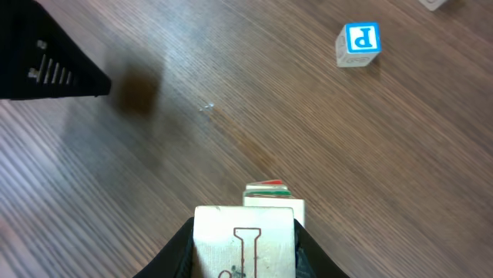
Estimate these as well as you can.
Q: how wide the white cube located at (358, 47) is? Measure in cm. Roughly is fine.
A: I'd say 4 centimetres.
